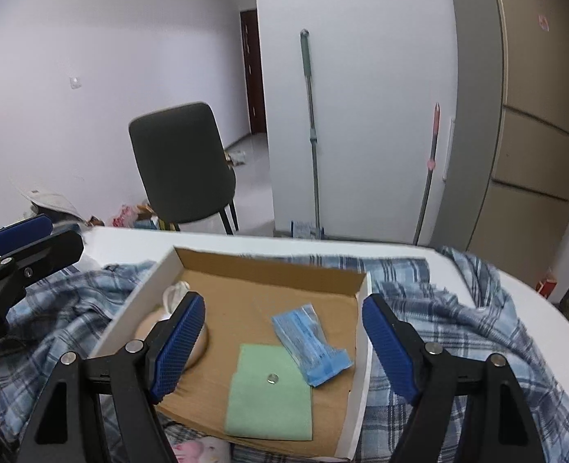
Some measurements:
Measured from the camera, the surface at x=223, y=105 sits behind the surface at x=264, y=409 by 114 inches.
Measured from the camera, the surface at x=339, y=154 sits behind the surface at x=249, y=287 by 36 inches.
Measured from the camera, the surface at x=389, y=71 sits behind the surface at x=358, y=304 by 26 inches.
